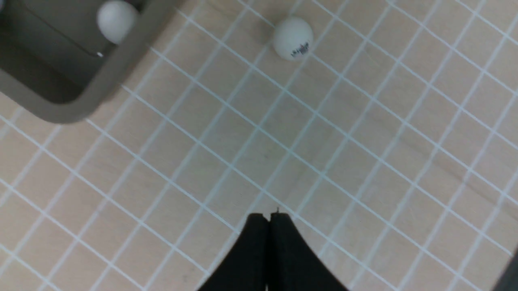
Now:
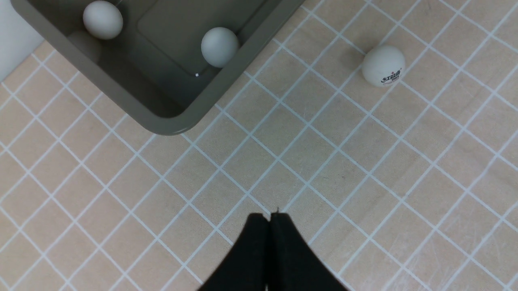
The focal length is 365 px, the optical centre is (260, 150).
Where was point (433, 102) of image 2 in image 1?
[343, 74]
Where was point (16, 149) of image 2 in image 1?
out of view
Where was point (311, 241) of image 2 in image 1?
[237, 221]
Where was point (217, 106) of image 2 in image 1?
[125, 88]
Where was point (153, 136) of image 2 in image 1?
[58, 127]
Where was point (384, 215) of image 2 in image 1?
[305, 188]
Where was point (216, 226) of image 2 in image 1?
[140, 220]
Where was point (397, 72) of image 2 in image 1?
[305, 44]
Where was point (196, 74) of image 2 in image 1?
[99, 54]
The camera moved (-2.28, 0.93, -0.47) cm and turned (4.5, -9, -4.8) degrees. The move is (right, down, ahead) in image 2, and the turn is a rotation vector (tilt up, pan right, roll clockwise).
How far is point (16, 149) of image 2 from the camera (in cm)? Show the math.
Match in image 1: out of view, so can't triangulate
Depth by eye ≈ 41.1 cm
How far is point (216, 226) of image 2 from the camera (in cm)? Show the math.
Match in image 1: (140, 220)
Lens distortion: small
Without the rotation = (140, 220) rotated by (-4.5, 9, 4.8) degrees = (193, 239)
Parallax in x = 193 - 216 = -23 px
Pixels from centre = 193 - 260 = -67 px
Depth = (focal length * move right - pixels from centre * move ahead) / parallax = (365 * (-2.28) - (-67) * (-0.47)) / (-23) = (-832.2 - 31.49) / (-23) = -863.69 / (-23) = 37.6 cm
